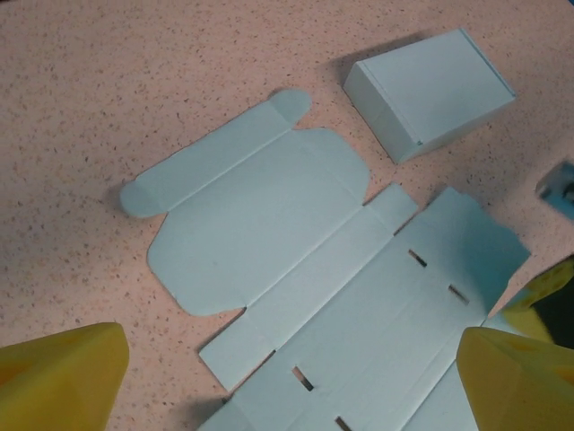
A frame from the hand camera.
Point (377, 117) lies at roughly 35 cm from the camera.
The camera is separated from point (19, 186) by 27 cm.
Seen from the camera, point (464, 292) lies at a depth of 32 cm.
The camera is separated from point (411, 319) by 30 cm.
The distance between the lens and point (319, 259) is 30 cm.
